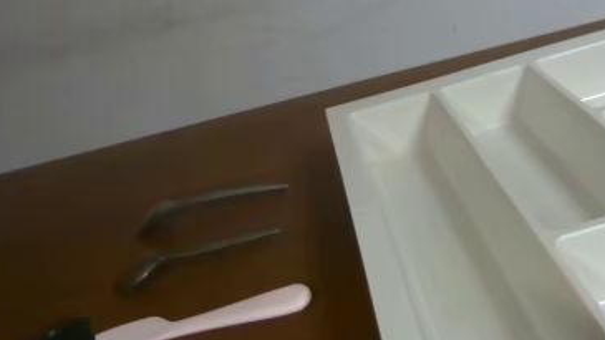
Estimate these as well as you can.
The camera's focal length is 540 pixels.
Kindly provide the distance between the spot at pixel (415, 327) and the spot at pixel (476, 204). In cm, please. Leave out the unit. 14.7
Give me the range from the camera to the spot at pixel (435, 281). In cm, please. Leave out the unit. 33.3
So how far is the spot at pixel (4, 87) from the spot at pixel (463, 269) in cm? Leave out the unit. 53.2
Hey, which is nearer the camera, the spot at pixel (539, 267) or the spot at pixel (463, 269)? spot at pixel (539, 267)
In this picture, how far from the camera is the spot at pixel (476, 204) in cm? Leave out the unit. 35.1
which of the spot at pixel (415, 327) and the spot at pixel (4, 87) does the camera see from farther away spot at pixel (4, 87)
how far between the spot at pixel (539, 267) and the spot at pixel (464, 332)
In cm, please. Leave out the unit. 6.0
